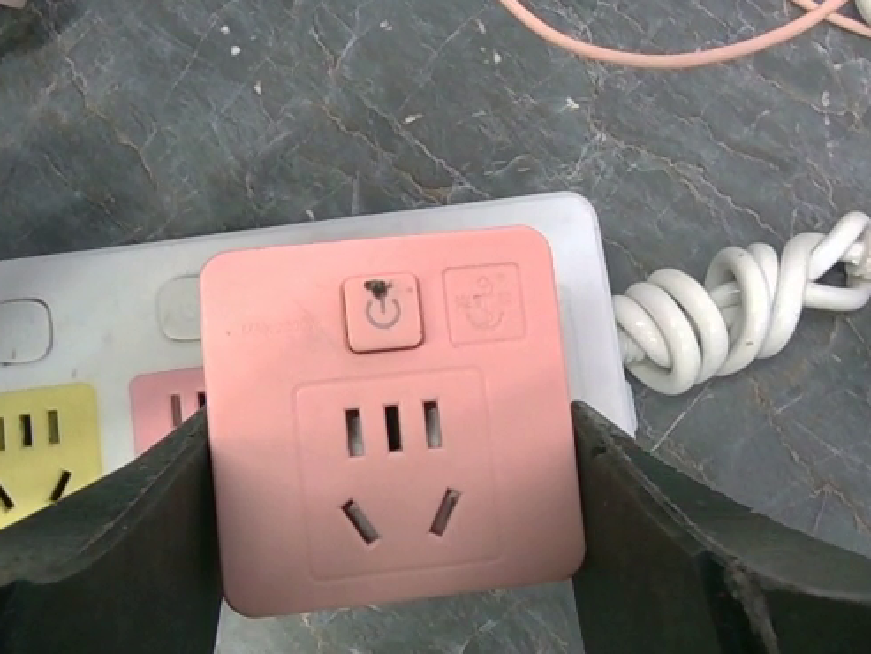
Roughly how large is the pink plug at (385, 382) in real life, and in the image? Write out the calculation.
True size ≈ 5.8 cm
Edges: (372, 239), (407, 599)
Size in pixels = √((407 - 372)² + (599 - 239)²) = 362 px
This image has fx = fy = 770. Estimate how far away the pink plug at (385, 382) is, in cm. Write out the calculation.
Depth = focal length × true size / size in pixels = 770 × 5.8 / 362 = 12.3 cm
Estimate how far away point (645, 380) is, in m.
0.211
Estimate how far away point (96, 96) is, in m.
0.222
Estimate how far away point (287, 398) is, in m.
0.123
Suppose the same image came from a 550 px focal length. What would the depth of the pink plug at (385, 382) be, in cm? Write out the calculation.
Depth = focal length × true size / size in pixels = 550 × 5.8 / 362 = 8.8 cm
